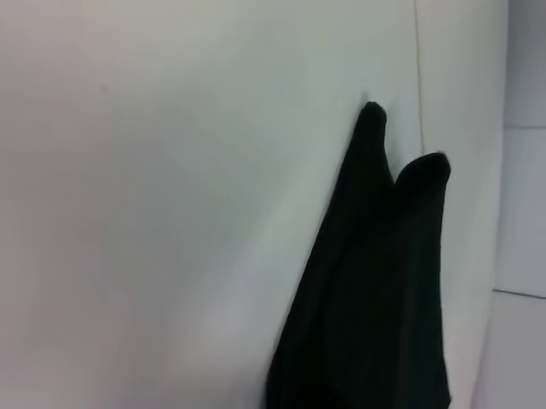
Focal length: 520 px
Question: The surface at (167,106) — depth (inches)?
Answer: 4.9 inches or so.

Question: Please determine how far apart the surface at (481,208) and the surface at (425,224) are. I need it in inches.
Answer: About 20.5 inches.

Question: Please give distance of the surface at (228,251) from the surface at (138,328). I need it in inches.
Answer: I'd say 1.6 inches.

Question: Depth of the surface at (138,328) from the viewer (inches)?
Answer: Estimated at 4.8 inches.

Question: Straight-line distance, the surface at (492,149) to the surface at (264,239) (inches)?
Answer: Roughly 28.2 inches.

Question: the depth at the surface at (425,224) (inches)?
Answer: Approximately 11.1 inches.

